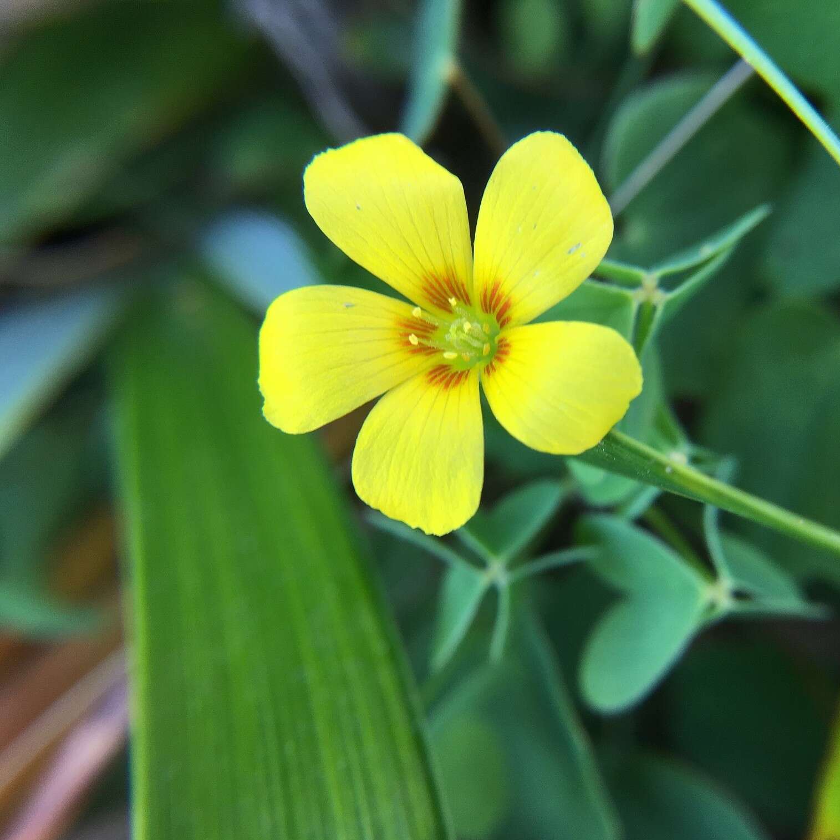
> Let me know the depth of the yellow petal at (537, 228).
I'd say 5 centimeters.
> How far away from the viewer does the flower center sit?
6 centimeters, roughly.
> What's the depth of the green stem at (679, 136) in this frame?
That's 7 centimeters.
> Which is the far one, the spot at (453, 321) or the spot at (385, 47)?
The spot at (385, 47) is further.
> How far away does the spot at (258, 703) sit from the point where this was shot?
Estimated at 6 centimeters.
> Tell me if the spot at (387, 46) is nearer to the camera than 5 centimeters.
No.
> Give an estimate of the distance between the green stem at (679, 136) and the yellow petal at (537, 228).
approx 2 centimeters
